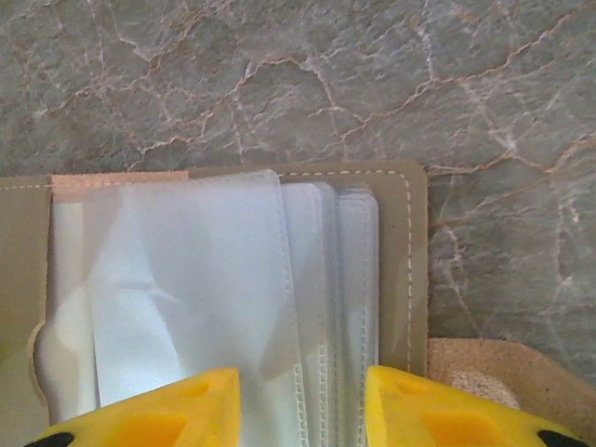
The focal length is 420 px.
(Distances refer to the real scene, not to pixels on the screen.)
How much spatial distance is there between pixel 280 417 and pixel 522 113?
0.279ft

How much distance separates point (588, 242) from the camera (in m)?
0.085

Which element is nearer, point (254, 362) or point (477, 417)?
point (477, 417)

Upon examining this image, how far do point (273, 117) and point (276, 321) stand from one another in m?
0.050

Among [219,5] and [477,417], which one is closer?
[477,417]

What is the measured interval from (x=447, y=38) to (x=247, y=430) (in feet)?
0.327

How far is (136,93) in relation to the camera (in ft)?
0.386

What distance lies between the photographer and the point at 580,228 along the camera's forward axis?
0.086 metres

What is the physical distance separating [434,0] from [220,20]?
53mm

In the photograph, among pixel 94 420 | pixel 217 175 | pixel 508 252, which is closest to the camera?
pixel 94 420

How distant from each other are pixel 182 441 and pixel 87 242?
0.069m

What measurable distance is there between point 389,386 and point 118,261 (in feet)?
0.237

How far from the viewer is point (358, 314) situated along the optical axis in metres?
0.094

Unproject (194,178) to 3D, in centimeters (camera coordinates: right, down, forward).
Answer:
(-2.8, -1.2, 11.3)

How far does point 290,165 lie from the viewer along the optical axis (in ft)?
0.343

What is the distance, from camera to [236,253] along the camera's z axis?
96mm

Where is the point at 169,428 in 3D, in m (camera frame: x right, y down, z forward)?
(-0.022, 0.035, 0.072)

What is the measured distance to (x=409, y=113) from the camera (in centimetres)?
9.5

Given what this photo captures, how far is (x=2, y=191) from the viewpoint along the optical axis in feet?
0.424

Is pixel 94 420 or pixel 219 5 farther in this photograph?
pixel 219 5

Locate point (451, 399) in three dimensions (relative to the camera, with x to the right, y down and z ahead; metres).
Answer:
(0.027, 0.031, 0.073)

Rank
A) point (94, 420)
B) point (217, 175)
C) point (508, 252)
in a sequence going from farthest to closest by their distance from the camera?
point (217, 175) > point (508, 252) > point (94, 420)

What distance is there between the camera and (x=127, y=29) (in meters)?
0.118
